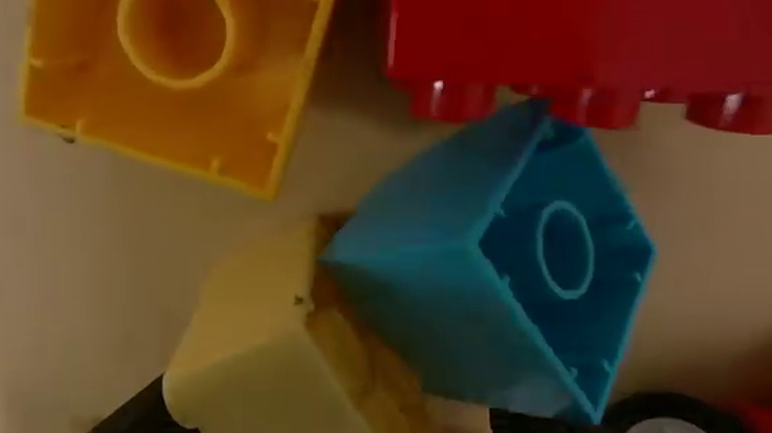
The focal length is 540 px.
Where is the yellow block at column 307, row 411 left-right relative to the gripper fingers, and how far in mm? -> Left: 5 millimeters
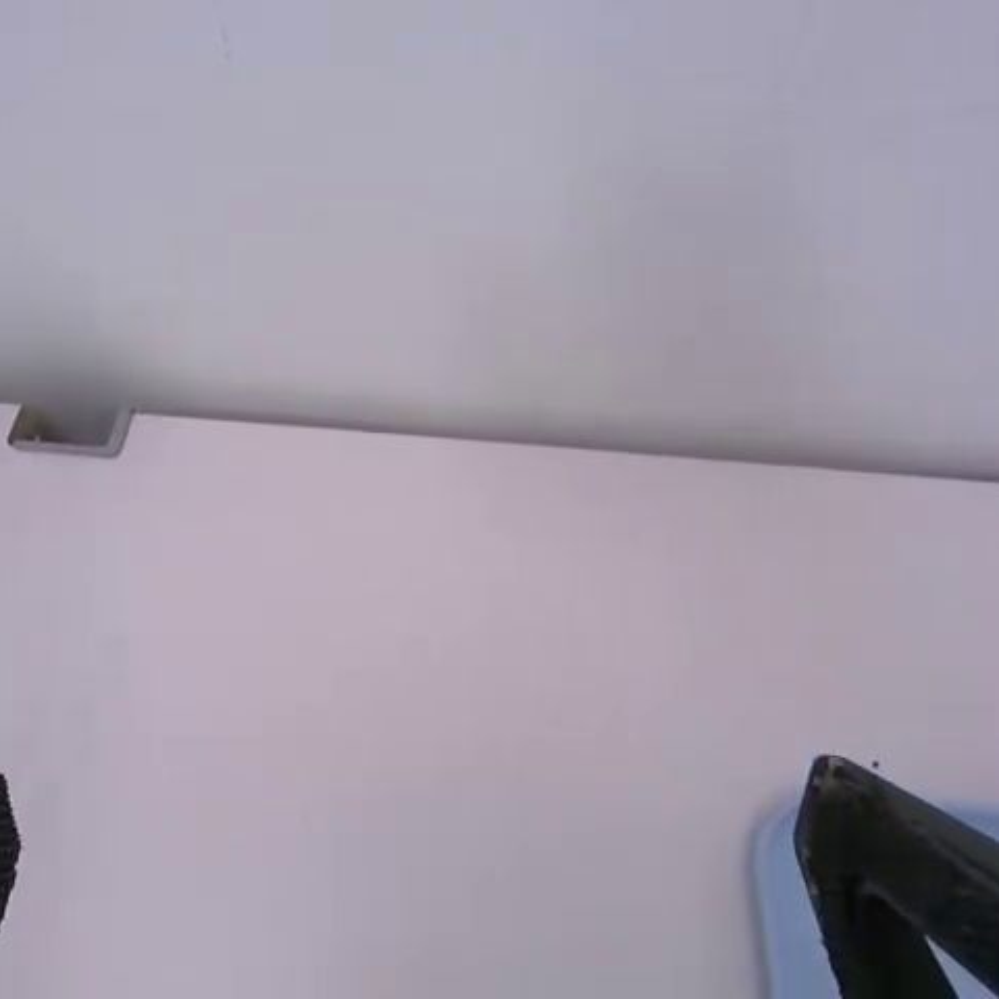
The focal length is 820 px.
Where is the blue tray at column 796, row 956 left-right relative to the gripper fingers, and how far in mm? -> Right: 153 millimeters
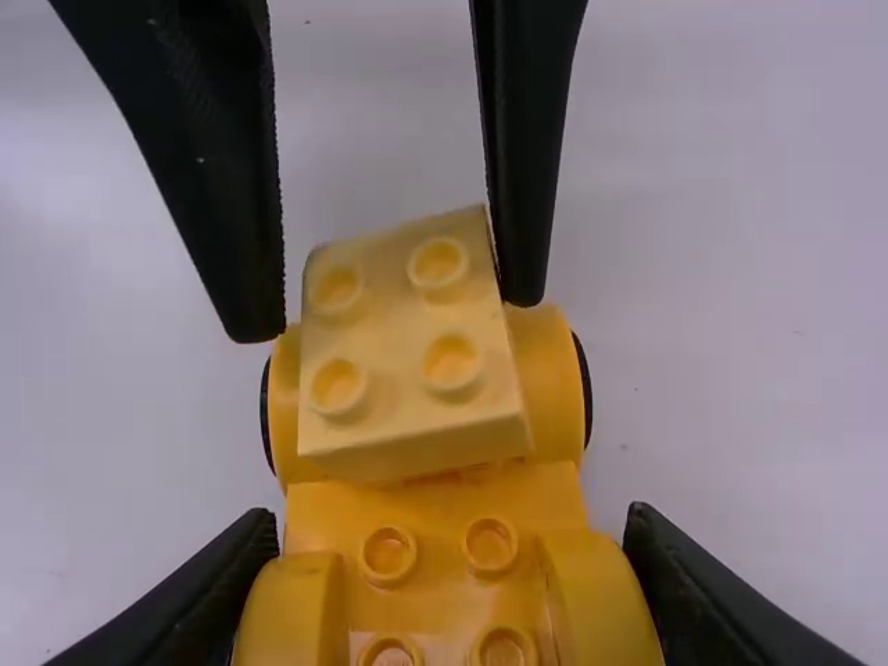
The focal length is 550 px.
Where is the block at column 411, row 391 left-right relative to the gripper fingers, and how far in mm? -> Left: 6 millimeters
